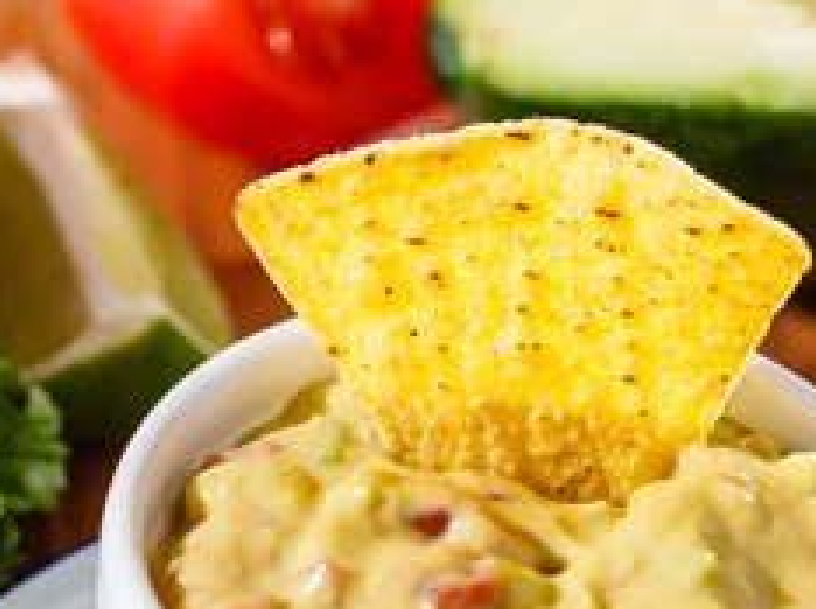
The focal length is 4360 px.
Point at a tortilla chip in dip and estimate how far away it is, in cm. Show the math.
Location: (527, 299)
Endpoints: (246, 236), (758, 334)
Apparent size = sqrt((758 - 246)^2 + (334 - 236)^2) = 521 px
Real size ≈ 5.5 cm
Distance = focal length * real size / apparent size = 4360 * 5.5 / 521 = 46.0 cm
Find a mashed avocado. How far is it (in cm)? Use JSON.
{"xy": [523, 596], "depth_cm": 43.9}
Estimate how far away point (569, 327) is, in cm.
46.8
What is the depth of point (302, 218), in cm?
46.5
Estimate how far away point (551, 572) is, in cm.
44.8
